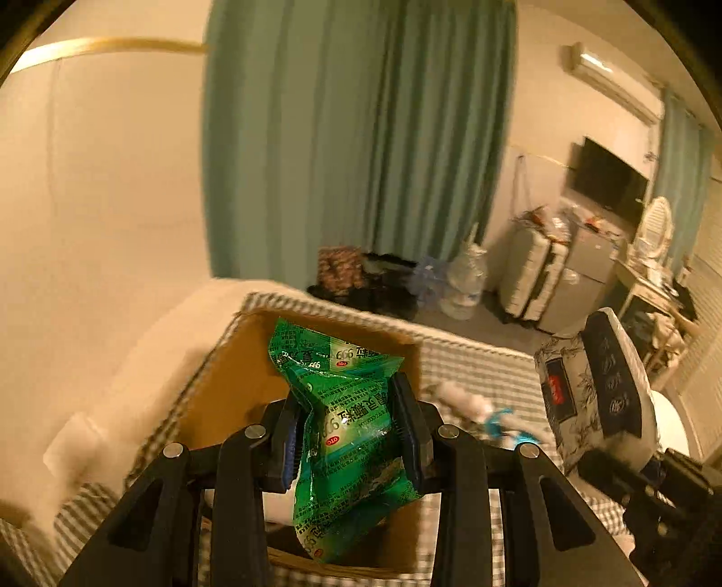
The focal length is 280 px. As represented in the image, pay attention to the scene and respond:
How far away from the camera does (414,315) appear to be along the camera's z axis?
4.984ft

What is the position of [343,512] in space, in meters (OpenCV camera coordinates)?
(-0.003, 0.068, 0.074)

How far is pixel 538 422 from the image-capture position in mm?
368

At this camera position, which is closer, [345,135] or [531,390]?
[531,390]

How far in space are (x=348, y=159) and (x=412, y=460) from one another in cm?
156.0

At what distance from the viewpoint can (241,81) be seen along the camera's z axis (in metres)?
0.46

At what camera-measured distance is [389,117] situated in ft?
4.87

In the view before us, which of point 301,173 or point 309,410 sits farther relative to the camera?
point 301,173

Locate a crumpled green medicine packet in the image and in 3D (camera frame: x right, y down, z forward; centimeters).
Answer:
(347, 433), at (-0.1, 4.1, 8.4)

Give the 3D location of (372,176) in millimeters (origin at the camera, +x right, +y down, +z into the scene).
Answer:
(143, -877, 1712)

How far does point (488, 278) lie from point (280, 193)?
1572mm

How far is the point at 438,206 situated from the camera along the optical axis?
174.8cm

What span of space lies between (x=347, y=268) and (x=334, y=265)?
8.7 cm

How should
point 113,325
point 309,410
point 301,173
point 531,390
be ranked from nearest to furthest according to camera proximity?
point 309,410
point 113,325
point 531,390
point 301,173

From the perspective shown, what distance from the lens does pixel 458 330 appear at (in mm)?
1463

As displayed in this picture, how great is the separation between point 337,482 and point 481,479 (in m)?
0.05

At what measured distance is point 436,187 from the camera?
66.12 inches

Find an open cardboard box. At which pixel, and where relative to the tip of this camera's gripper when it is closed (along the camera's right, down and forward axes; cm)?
[234, 375], offset (-13.6, 4.4, 16.7)

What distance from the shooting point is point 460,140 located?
1.46 metres
